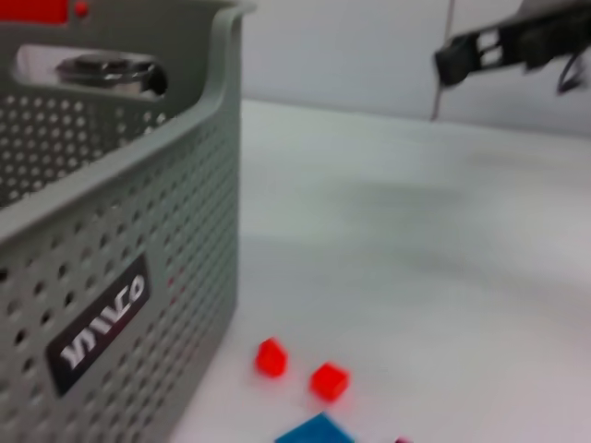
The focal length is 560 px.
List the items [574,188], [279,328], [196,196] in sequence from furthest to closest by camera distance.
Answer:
[574,188] → [279,328] → [196,196]

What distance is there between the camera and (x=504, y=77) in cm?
77.2

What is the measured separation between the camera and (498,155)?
0.681 m

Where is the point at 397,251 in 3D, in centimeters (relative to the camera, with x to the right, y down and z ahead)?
(8.8, 2.1, 45.8)

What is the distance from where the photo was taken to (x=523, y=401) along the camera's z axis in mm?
311

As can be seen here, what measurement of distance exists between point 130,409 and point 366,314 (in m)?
0.194

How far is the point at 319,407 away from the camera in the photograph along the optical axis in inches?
11.86

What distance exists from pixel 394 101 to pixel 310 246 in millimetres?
438

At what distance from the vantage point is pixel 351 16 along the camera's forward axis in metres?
0.788

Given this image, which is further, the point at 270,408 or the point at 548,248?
the point at 548,248

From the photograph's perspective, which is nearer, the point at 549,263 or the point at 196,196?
the point at 196,196

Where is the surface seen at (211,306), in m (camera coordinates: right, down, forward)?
(-0.042, 0.044, 0.300)

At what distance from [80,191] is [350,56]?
2.326 ft

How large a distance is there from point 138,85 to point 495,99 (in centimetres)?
50.9

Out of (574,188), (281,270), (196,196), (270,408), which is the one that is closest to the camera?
(196,196)

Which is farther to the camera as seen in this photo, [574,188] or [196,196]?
[574,188]

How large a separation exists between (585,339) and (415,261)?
0.129m

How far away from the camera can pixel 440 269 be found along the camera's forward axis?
435 millimetres

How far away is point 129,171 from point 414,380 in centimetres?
20.9

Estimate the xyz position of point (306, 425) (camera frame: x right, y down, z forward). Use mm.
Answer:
(8, 98, 275)

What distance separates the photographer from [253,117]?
0.791 meters

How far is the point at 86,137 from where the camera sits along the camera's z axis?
383mm

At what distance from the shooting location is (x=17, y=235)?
14.7 centimetres
